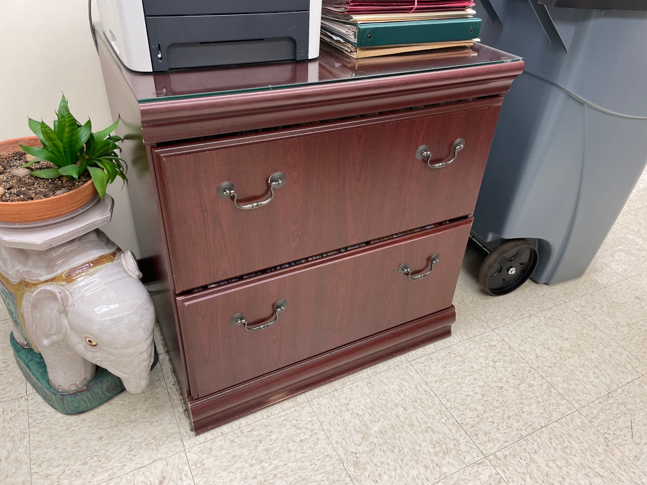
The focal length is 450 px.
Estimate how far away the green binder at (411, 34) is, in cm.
83.0
